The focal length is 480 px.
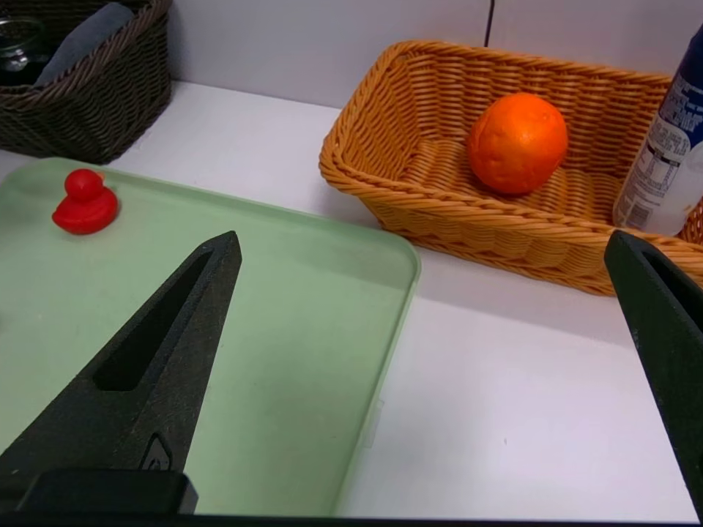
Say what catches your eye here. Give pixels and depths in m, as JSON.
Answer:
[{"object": "orange basket", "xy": [376, 184], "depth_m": 0.296}]

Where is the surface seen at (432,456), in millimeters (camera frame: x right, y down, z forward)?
(48, 113, 274)

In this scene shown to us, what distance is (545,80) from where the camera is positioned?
1.262 feet

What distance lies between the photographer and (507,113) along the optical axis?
1.130 feet

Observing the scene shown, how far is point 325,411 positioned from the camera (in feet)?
0.965

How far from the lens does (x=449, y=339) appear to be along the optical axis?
322mm

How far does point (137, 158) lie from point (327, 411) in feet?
1.059

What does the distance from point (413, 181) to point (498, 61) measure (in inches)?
4.80

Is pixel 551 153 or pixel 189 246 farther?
pixel 189 246

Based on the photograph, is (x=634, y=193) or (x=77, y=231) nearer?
(x=634, y=193)

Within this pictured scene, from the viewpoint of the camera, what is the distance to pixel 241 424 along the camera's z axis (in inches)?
11.53

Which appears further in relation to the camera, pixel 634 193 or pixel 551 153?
pixel 551 153

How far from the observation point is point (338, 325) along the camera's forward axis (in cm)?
33.3

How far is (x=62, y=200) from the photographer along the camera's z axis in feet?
1.413

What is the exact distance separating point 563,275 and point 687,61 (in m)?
0.149

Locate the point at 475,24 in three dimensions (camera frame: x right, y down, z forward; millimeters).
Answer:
(103, -199, 389)

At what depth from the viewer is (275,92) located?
519 millimetres

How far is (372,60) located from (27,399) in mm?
384
